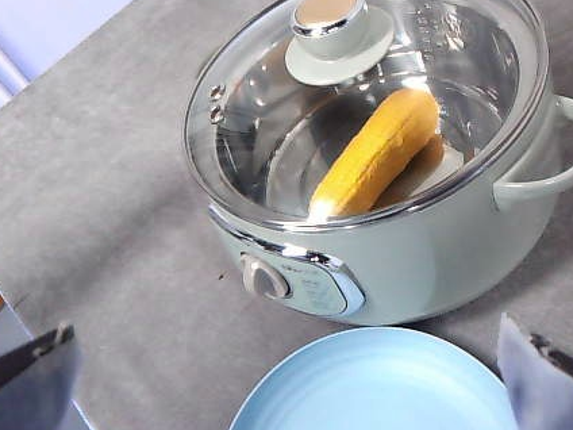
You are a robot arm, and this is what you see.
Question: How far apart are the yellow-orange corn located at column 373, row 153 and the spot at column 473, row 426 in real space, point to point? (Use "skip" if it's out of view.)
Answer: roughly 18.6 cm

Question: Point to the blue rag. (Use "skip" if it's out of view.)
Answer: skip

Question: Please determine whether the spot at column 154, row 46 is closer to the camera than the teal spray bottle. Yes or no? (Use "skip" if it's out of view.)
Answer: skip

